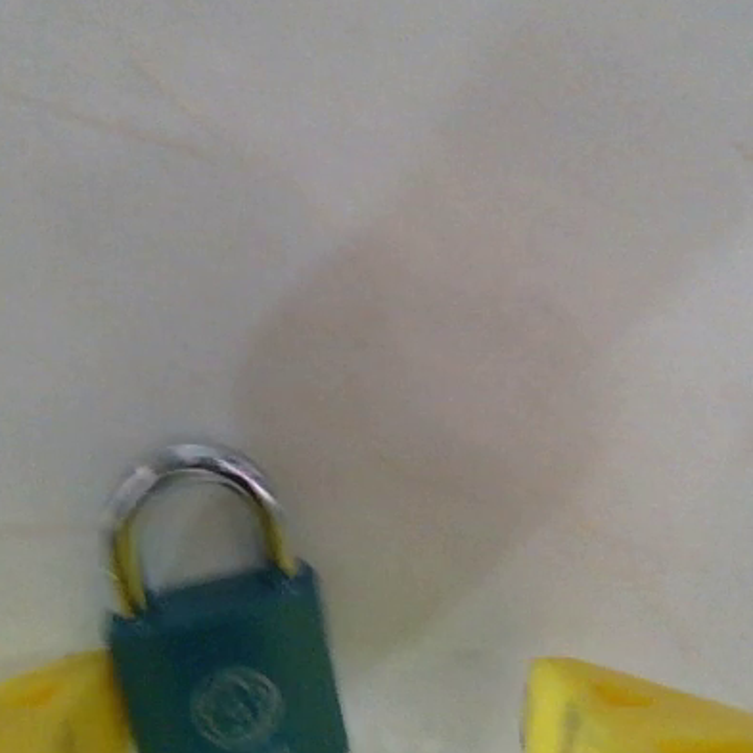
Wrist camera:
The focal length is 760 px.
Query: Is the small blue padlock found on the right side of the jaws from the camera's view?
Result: No
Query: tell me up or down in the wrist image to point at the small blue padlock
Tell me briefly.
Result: It's up.
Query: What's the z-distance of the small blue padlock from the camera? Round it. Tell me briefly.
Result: Its depth is about 3 inches.
